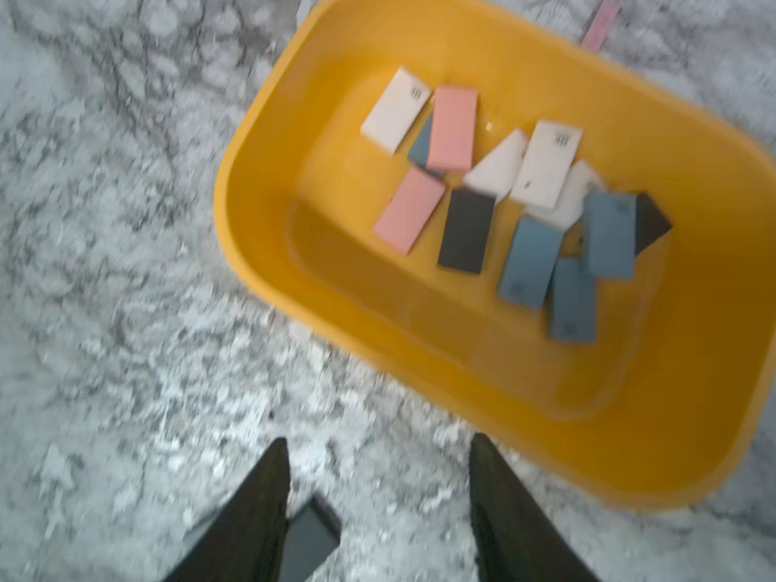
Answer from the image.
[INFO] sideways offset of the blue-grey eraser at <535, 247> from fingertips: 86 millimeters right
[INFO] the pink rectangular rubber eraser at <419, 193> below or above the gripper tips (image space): above
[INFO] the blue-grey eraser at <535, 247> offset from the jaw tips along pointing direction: 120 millimeters
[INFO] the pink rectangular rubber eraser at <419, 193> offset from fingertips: 21 millimeters right, 26 millimeters up, 143 millimeters forward
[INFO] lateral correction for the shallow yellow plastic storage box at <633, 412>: right
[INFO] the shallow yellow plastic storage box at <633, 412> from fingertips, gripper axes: 131 millimeters right, 63 millimeters down, 71 millimeters forward
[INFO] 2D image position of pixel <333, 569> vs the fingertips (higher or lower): lower
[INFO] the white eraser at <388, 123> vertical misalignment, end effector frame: 60 millimeters up
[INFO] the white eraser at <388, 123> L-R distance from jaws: 2 millimeters right
